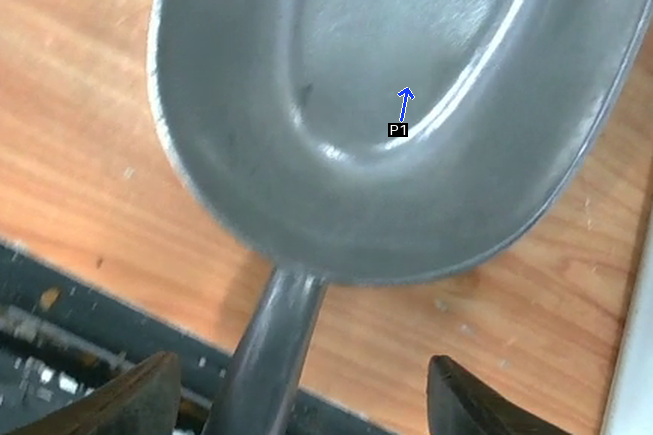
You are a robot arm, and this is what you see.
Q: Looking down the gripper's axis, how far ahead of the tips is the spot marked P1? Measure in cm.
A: 4.6 cm
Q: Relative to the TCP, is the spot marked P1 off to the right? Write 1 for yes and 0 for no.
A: 1
